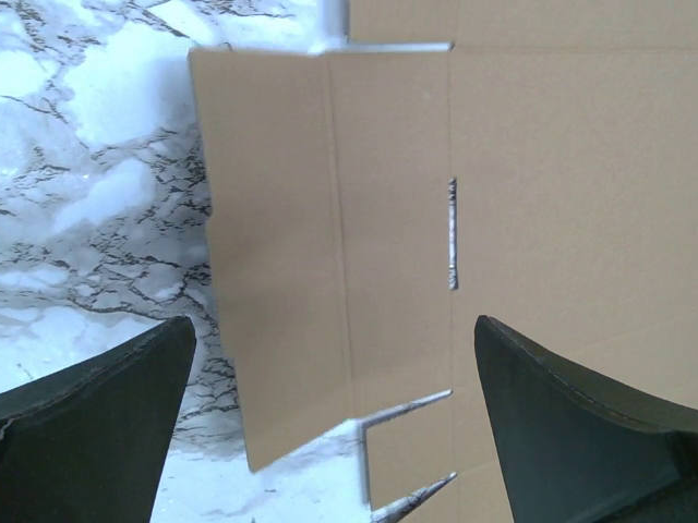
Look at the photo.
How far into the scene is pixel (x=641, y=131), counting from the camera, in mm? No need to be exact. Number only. 284
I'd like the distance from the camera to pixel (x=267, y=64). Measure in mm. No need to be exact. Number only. 194
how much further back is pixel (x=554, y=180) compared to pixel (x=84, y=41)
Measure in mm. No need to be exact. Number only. 97
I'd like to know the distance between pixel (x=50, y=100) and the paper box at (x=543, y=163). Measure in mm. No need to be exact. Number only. 232
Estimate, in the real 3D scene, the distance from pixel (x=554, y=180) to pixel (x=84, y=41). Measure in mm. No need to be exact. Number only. 234
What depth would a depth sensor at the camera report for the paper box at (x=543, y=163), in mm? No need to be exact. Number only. 260
